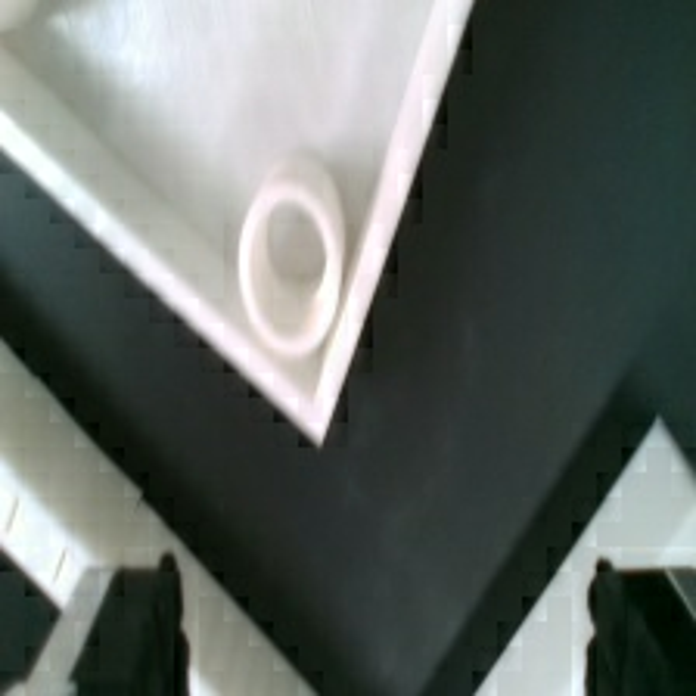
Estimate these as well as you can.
Which is further off, pixel 439,529 or pixel 299,318?
A: pixel 299,318
B: pixel 439,529
-> B
Which is further off, pixel 327,141 or pixel 458,508?
A: pixel 327,141
B: pixel 458,508
-> B
Camera-to-pixel 200,243 range?
A: 324 mm
B: 1046 mm
C: 582 mm
D: 180 mm
-> D
